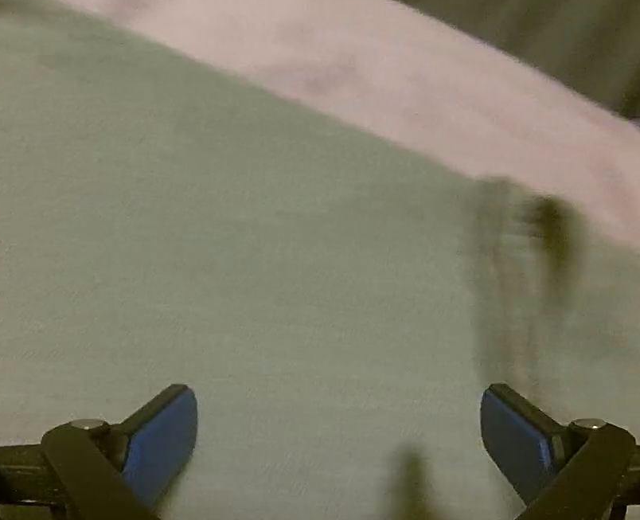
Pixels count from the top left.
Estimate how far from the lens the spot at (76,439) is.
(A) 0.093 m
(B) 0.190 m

A

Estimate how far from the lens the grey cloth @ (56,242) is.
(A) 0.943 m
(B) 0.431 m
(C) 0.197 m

C

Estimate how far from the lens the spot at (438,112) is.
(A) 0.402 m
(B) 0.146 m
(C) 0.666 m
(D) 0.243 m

A

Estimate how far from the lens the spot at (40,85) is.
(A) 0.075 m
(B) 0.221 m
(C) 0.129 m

B

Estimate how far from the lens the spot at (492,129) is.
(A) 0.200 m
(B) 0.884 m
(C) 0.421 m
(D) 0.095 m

C

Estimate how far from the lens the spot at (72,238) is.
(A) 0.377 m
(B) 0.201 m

B

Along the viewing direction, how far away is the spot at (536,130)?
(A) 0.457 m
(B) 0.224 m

A

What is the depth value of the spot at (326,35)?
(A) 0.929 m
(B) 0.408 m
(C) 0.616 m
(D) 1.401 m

B

